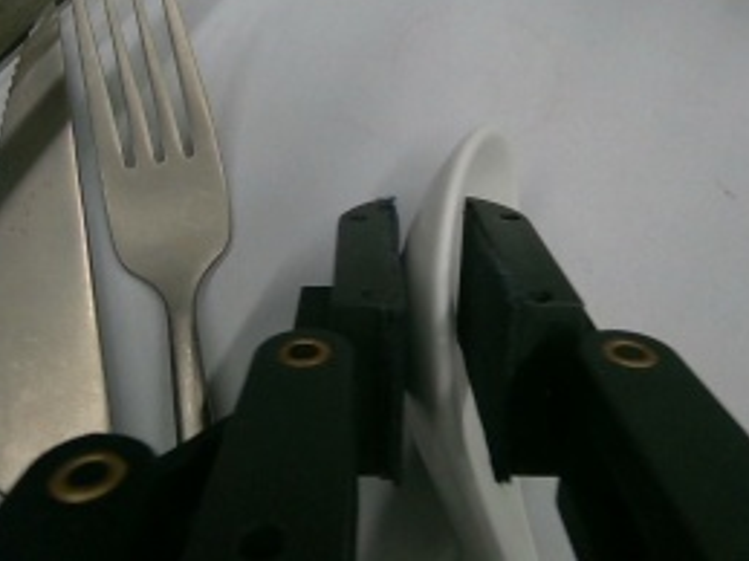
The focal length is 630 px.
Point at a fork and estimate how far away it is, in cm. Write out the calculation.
Position in the image: (163, 180)
Opposite edges: (105, 204), (224, 182)
Apparent size = √((224 − 105)² + (204 − 182)²) = 121 px
Actual size ≈ 2.3 cm
Distance = focal length × actual size / apparent size = 630 × 2.3 / 121 = 12.0 cm
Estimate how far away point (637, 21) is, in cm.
15.4
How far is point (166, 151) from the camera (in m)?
0.130
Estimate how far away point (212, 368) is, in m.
0.112
